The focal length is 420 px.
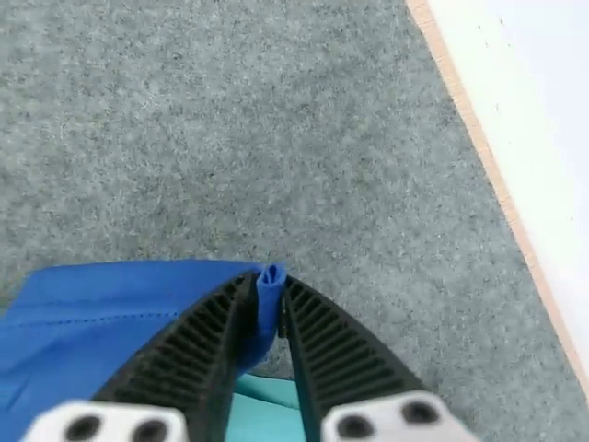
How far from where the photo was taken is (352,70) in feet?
0.83

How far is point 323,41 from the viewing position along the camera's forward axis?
0.815 ft

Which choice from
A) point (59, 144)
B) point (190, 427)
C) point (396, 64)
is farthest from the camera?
point (396, 64)

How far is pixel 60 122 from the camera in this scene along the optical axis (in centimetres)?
19.8

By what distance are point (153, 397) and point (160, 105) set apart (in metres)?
0.16

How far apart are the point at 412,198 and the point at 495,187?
7.1cm

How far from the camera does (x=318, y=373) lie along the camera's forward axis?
0.09 metres

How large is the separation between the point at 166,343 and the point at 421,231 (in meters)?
0.19

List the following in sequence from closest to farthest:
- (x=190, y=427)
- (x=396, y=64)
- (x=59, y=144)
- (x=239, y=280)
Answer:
1. (x=190, y=427)
2. (x=239, y=280)
3. (x=59, y=144)
4. (x=396, y=64)

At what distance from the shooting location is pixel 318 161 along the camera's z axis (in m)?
0.24

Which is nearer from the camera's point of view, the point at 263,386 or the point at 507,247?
the point at 263,386

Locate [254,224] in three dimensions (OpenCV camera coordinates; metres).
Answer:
(-0.019, 0.004, 0.222)

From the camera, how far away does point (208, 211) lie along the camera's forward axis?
0.21 m

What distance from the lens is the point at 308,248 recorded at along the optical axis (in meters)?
0.23

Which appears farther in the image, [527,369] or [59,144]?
[527,369]

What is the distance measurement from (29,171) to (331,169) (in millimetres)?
151

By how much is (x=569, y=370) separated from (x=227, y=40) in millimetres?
302

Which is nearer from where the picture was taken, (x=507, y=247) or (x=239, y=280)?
(x=239, y=280)

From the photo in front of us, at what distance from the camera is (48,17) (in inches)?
7.95

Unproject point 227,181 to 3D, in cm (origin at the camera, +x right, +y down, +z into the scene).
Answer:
(-3.3, -1.8, 22.0)

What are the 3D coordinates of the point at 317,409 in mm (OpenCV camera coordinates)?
(5, 38, 84)

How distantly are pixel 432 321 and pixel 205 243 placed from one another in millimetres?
142

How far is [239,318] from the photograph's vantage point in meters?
0.12
